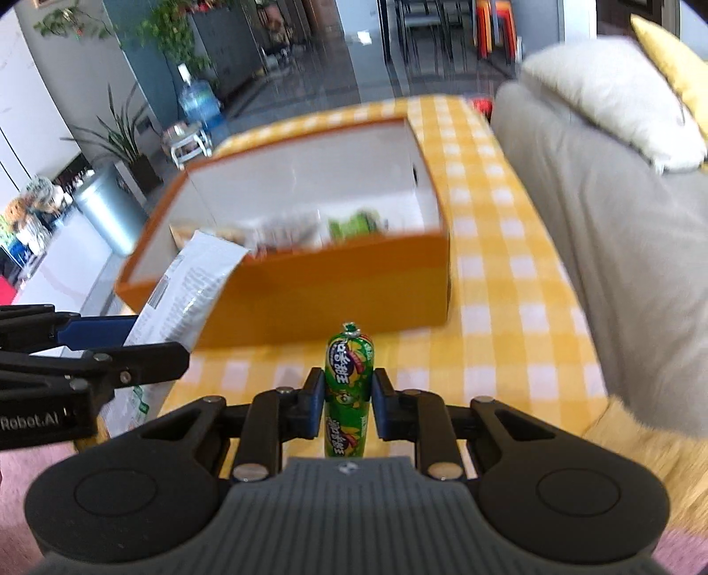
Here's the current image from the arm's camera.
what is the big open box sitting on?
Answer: a yellow and white checked cloth
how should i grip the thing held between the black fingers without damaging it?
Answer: hold it gently around the middle so you don't crush the wrapper or what's inside.
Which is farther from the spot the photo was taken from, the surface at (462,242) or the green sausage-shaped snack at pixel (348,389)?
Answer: the surface at (462,242)
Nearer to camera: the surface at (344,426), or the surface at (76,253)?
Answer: the surface at (344,426)
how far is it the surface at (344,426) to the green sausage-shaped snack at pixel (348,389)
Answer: 1.8 centimeters
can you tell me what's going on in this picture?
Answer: a black gripper holds a shiny green wrapped item while another robot arm holds a pale packet near an open box, with a grey sofa and cushions to the right.
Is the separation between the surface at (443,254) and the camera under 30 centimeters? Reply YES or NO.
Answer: YES
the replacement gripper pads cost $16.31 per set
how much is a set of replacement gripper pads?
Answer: a set costs $16.31.
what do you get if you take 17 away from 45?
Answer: you get 28.
